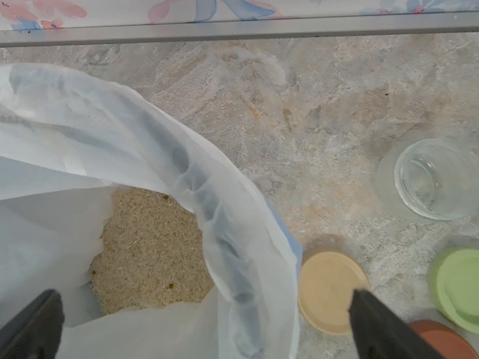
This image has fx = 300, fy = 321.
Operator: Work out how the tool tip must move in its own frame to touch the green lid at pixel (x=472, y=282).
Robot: Right 286 mm, down 195 mm, forward 167 mm.
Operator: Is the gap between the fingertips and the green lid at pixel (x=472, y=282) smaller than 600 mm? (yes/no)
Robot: Yes.
